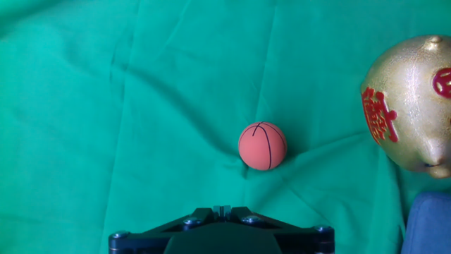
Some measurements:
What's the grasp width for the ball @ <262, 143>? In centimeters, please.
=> 5.8 centimeters.
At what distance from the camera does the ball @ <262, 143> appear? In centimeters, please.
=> 37.5 centimeters.
